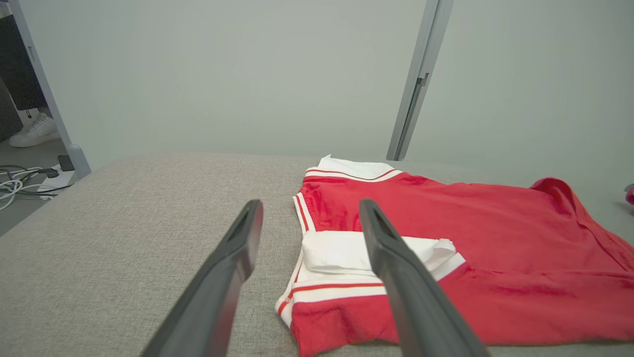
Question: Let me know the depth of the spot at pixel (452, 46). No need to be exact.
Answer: 64 cm

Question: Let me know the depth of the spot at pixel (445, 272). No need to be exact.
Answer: 21 cm

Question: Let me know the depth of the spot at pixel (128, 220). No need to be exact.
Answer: 27 cm

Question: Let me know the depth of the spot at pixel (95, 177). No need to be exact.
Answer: 36 cm

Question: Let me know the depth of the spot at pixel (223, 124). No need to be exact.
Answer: 71 cm

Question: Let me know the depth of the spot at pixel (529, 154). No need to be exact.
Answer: 82 cm

